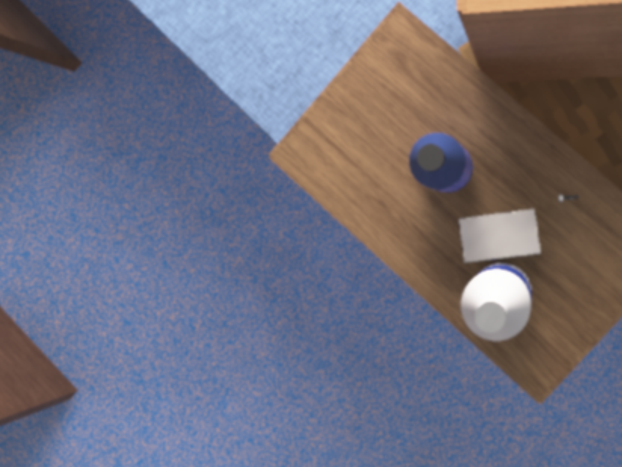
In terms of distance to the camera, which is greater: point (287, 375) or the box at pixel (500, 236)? Point (287, 375)
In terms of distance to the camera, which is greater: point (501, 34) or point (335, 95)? Point (335, 95)
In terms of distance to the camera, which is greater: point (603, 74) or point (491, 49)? Point (603, 74)
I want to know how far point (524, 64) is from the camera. 1.22 m
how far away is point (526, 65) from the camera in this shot 1.23 m
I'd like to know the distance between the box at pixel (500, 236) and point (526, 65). 0.28 m
